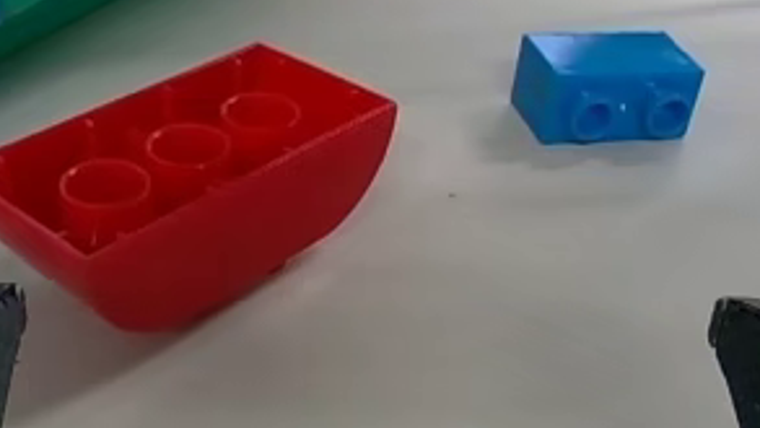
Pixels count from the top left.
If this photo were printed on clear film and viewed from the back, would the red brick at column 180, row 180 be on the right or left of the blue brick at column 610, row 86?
Right.
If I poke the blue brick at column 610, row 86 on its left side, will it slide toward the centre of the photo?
No.
